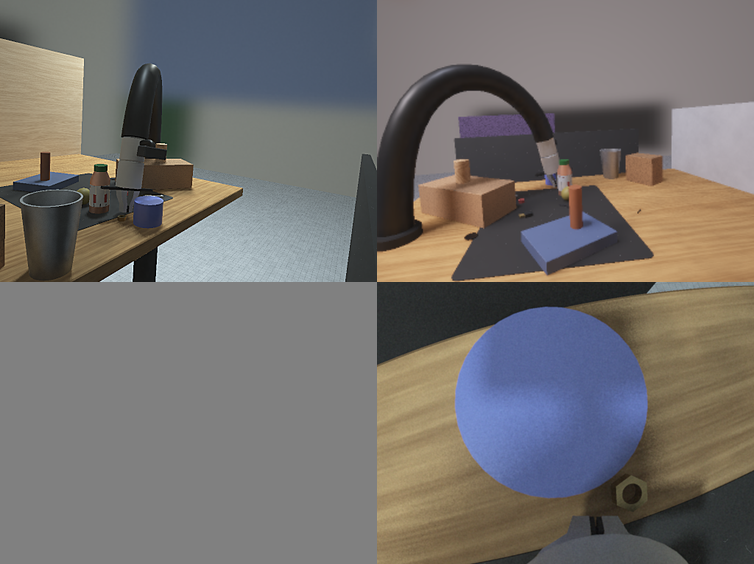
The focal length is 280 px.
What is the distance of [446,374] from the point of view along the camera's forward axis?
0.425 ft

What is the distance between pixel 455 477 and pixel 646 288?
3.220 ft

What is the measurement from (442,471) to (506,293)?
680 mm

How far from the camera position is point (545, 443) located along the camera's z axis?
0.09 metres

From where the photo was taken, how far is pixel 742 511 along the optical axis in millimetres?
146

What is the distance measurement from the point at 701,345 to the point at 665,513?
10.0cm

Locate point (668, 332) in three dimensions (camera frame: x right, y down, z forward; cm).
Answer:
(5.9, -5.2, 14.8)

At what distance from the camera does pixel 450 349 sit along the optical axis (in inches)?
5.14

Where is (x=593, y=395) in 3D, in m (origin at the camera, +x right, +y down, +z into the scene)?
(0.009, -0.009, 0.088)

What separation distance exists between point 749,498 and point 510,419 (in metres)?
0.15

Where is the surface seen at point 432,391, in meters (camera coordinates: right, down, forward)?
(-0.066, -0.016, 0.128)

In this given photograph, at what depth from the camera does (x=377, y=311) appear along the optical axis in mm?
528

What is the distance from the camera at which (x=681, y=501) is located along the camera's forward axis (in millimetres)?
142

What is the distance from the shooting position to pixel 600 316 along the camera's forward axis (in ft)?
0.47

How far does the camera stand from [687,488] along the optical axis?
143 millimetres

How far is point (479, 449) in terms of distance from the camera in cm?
8.3
